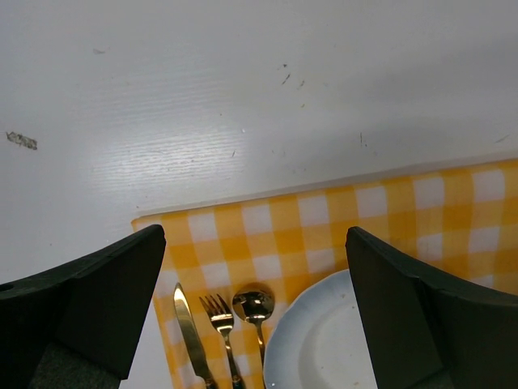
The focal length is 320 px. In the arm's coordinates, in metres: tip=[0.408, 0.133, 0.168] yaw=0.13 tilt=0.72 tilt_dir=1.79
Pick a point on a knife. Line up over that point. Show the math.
Knife: pixel (191, 338)
Spot straight below the gripper: (274, 188)
Error right in the picture ≈ -0.085 m
Error up in the picture ≈ -0.153 m
Picture right, in the arm's axes = (cos(yaw), sin(yaw)) = (cos(0.13), sin(0.13)) = (0.992, 0.130)
Picture up, in the arm's axes = (-sin(yaw), cos(yaw)) = (-0.130, 0.992)
Move = error right · picture right + error up · picture up = -0.085 · (0.992, 0.130) + (-0.153) · (-0.130, 0.992) = (-0.064, -0.163) m
Target = tip + move = (0.408, 0.133) + (-0.064, -0.163) = (0.344, -0.030) m
Distance to move = √((-0.064)² + (-0.163)²) = 0.175 m
Already lined up (within 0.02 m)? 0.175 ≥ 0.02, so no
